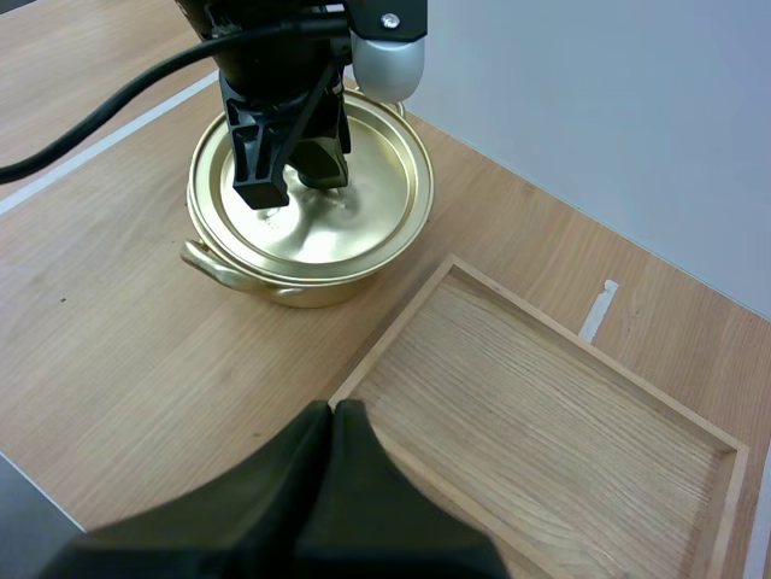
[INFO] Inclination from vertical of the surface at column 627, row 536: 90°
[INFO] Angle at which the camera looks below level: 59°
